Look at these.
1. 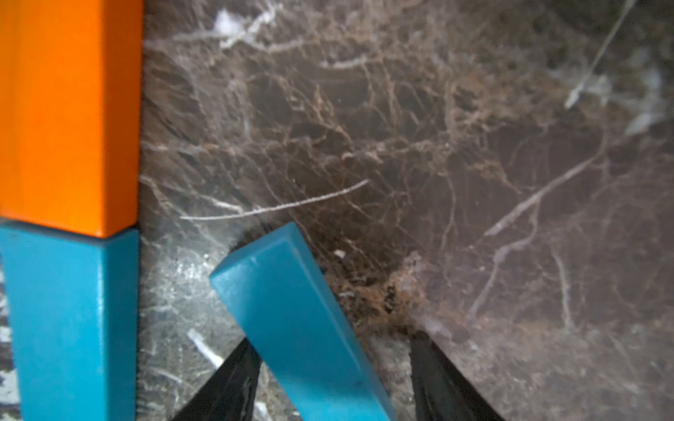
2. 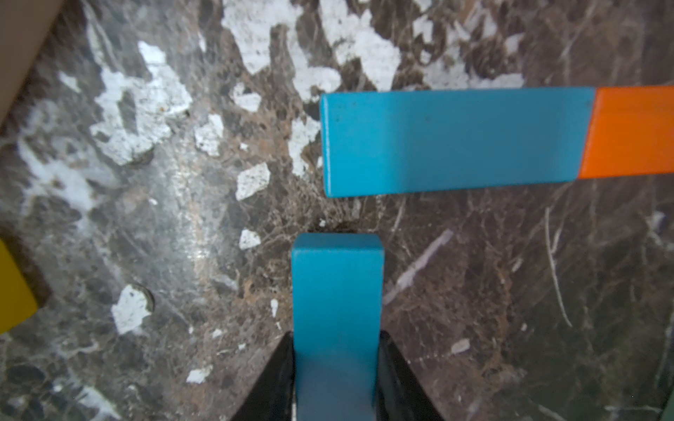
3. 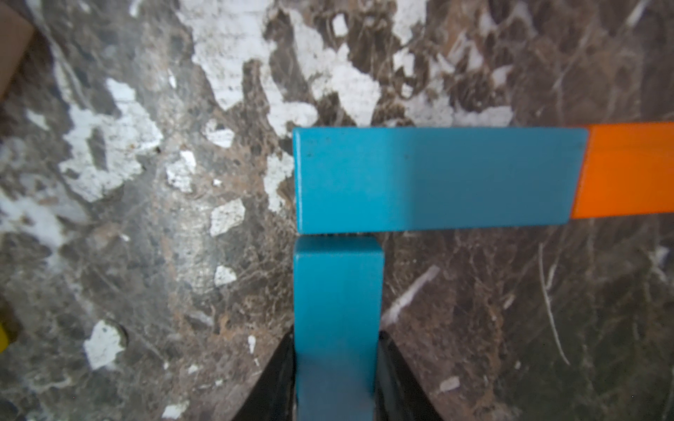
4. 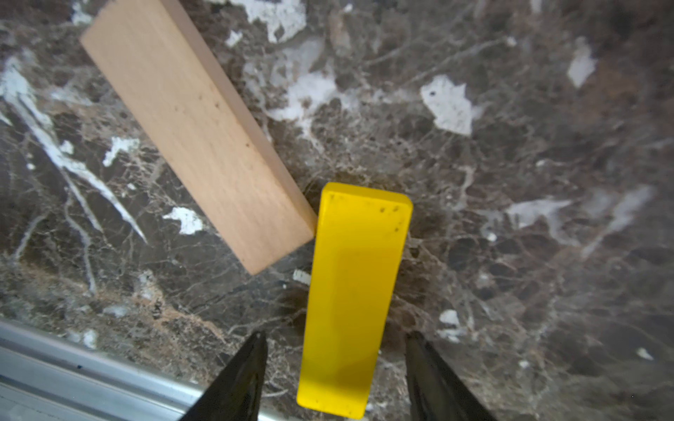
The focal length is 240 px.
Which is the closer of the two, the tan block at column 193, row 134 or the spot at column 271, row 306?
the tan block at column 193, row 134
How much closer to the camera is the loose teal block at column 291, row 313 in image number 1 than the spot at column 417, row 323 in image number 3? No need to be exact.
0.03 m
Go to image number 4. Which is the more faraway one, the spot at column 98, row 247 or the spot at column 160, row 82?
the spot at column 98, row 247
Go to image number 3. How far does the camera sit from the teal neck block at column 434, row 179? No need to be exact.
0.07 m
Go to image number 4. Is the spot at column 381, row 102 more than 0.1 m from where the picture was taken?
no
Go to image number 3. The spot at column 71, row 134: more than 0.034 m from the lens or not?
yes
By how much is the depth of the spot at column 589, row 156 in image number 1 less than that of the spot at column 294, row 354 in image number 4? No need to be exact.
0.03 m
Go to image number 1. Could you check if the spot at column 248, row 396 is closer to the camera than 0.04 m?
no
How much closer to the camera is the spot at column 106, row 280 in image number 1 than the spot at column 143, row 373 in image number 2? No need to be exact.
0.03 m
